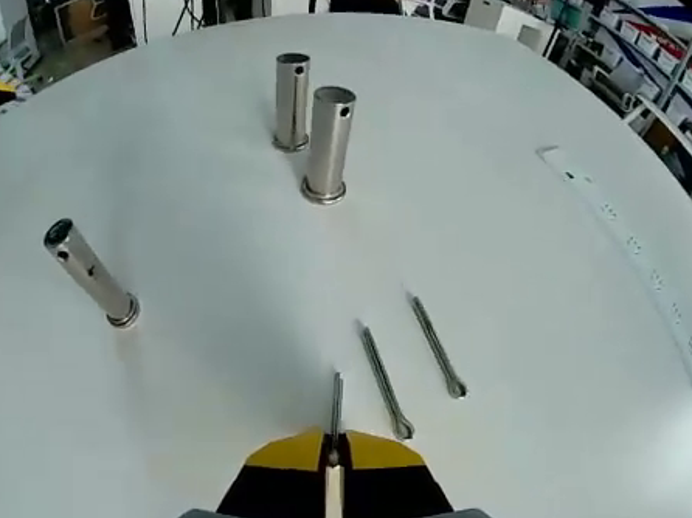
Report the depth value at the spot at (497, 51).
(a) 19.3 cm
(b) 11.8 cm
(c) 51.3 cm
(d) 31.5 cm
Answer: c
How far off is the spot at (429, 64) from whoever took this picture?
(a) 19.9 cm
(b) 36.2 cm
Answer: b
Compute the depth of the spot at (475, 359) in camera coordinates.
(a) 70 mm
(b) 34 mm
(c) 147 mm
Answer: c
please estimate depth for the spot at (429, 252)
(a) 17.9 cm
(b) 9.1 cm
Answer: a
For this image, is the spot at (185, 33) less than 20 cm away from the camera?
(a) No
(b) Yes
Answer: a
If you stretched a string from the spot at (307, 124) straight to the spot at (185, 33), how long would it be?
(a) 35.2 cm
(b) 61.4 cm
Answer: a
